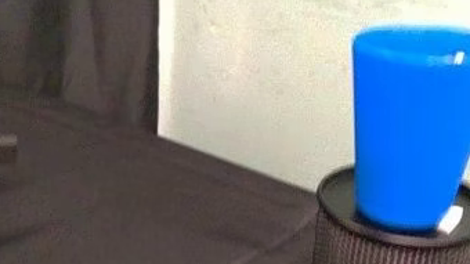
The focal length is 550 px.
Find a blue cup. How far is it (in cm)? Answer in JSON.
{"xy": [423, 78], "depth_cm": 21.1}
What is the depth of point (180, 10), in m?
0.964
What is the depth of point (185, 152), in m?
0.598
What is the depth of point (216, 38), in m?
0.925
